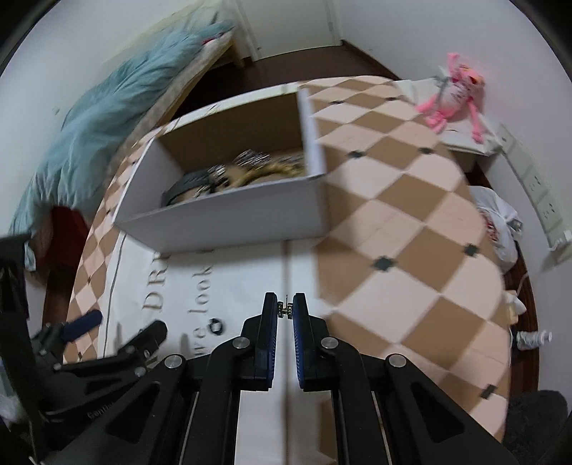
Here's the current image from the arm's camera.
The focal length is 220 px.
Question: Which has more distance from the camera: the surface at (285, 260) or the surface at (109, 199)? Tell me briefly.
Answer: The surface at (109, 199), I'd say.

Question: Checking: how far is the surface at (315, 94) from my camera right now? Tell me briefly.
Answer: Roughly 284 mm.

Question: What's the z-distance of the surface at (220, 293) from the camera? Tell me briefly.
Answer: Looks like 177 mm.

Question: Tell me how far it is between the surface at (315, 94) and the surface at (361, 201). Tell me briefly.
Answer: About 220 mm, straight-line.

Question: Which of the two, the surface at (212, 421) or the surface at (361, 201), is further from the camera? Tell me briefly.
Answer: The more distant is the surface at (361, 201).

